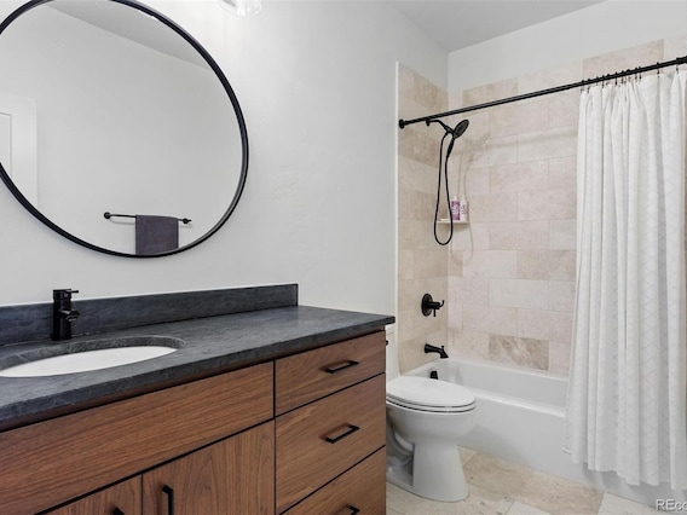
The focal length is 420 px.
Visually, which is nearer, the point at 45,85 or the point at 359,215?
the point at 45,85

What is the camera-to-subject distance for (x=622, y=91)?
2.04m

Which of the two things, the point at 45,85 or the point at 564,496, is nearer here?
the point at 45,85

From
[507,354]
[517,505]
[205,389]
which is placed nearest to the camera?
[205,389]

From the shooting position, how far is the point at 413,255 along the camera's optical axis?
2.63m

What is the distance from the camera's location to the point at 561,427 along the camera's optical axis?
214 cm

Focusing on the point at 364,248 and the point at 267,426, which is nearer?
the point at 267,426

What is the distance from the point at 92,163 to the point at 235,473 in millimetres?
968

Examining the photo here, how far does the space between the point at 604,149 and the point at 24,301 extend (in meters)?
2.44

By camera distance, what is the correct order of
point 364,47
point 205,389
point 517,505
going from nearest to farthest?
point 205,389, point 517,505, point 364,47

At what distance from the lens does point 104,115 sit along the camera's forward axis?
4.21ft

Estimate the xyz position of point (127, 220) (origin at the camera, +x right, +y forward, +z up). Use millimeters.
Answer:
(-681, 1330, 117)

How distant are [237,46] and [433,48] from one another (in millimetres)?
1711

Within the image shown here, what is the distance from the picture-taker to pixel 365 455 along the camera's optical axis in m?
1.36

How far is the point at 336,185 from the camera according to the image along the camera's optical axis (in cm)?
209

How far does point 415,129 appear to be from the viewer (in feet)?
8.68

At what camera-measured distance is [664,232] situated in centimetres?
193

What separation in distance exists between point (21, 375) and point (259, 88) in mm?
1289

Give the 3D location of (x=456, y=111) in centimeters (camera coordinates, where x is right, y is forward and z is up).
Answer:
(66, 244, 85)

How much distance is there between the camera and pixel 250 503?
39.0 inches

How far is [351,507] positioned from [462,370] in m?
1.70

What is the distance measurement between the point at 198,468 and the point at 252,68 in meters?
1.45

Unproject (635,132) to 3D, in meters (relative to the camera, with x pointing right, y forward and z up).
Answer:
(1.38, 1.97, 0.59)
